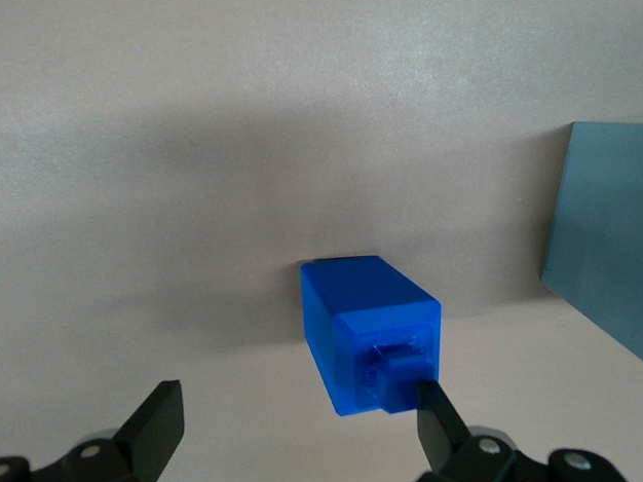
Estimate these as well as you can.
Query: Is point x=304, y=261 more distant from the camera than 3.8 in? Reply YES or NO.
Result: YES
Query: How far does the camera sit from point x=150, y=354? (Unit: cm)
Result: 23.9 cm
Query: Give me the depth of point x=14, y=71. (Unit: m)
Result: 0.190 m
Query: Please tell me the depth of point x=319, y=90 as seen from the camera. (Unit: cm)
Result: 19.4 cm
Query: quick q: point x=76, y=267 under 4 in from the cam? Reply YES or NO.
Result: NO
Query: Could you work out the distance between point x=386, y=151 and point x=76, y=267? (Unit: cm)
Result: 18.2 cm
